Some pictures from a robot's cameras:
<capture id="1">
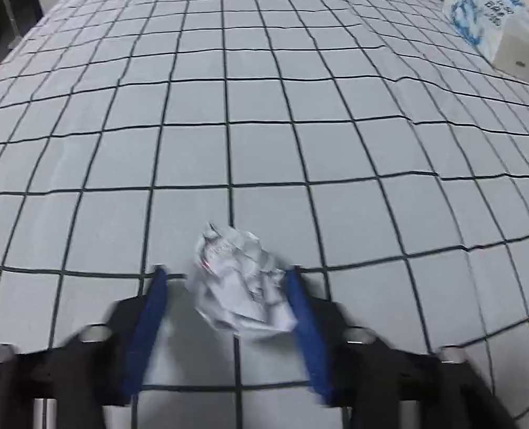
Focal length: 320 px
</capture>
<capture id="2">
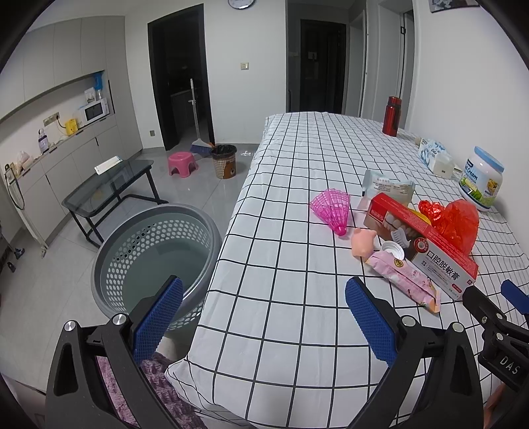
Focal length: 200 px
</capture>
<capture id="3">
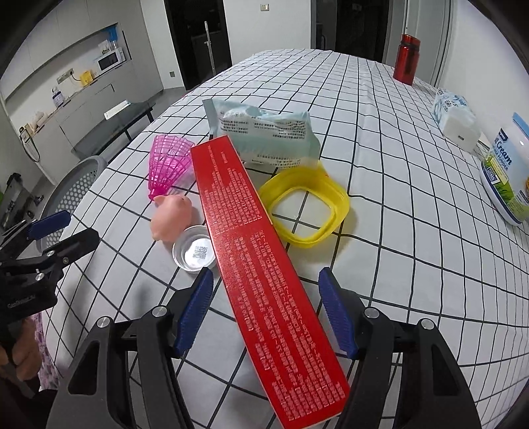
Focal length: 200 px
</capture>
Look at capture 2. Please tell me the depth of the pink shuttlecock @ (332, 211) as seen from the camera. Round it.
30 centimeters.
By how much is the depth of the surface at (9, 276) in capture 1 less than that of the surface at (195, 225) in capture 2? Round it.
28 centimeters.
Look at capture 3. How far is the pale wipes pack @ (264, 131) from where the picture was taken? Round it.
16 centimeters.
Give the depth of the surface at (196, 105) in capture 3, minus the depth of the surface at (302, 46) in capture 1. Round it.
8 centimeters.
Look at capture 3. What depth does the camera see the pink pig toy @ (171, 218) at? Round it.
16 centimeters.
